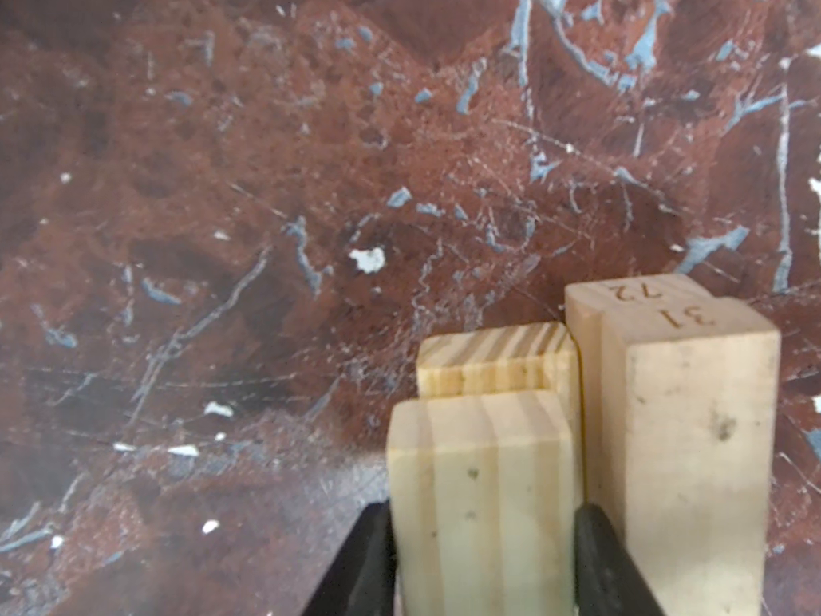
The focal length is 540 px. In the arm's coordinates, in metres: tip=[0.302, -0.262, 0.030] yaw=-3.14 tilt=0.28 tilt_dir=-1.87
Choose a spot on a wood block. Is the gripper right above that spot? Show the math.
Wood block: pixel (487, 544)
Going straight down, the gripper lands at: (487, 544)
Offset right in the picture ≈ -0.001 m
Offset up in the picture ≈ 0.008 m
Picture right, in the arm's axes = (cos(yaw), sin(yaw)) = (cos(-3.14), sin(-3.14)) = (-1.000, -0.002)
Picture up, in the arm's axes = (-sin(yaw), cos(yaw)) = (0.002, -1.000)
Move = offset right × picture right + offset up × picture up = -0.001 × (-1.000, -0.002) + 0.008 × (0.002, -1.000) = (0.001, -0.008) m
New position = tip + move = (0.302, -0.262) + (0.001, -0.008) = (0.303, -0.270) m
Length of the move = √(0.001² + (-0.008)²) = 0.008 m
Lined up (within 0.02 m)? 0.008 < 0.02, so yes
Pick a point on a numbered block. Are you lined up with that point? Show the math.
Numbered block: pixel (683, 460)
Going straight down, the gripper lands at: (487, 544)
Offset right in the picture ≈ 0.030 m
Offset up in the picture ≈ 0.018 m
Picture right, in the arm's axes = (cos(yaw), sin(yaw)) = (cos(-3.14), sin(-3.14)) = (-1.000, -0.002)
Picture up, in the arm's axes = (-sin(yaw), cos(yaw)) = (0.002, -1.000)
Move = offset right × picture right + offset up × picture up = 0.030 × (-1.000, -0.002) + 0.018 × (0.002, -1.000) = (-0.030, -0.018) m
New position = tip + move = (0.302, -0.262) + (-0.030, -0.018) = (0.272, -0.280) m
Length of the move = √((-0.030)² + (-0.018)²) = 0.035 m
Lined up (within 0.02 m)? 0.035 ≥ 0.02, so no
